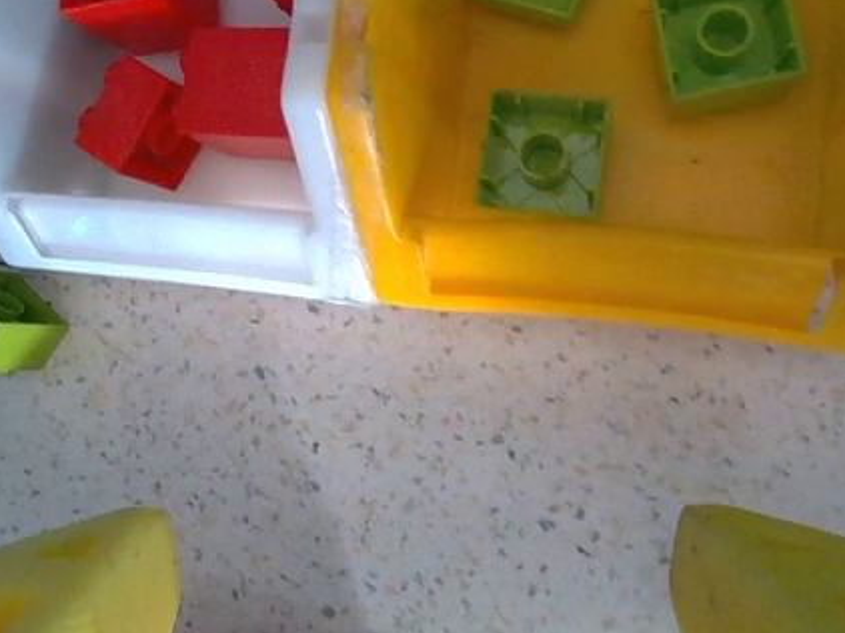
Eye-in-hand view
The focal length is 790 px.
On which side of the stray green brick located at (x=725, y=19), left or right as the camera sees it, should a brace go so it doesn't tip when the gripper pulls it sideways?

Left

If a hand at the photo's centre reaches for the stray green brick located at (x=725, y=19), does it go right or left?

Right

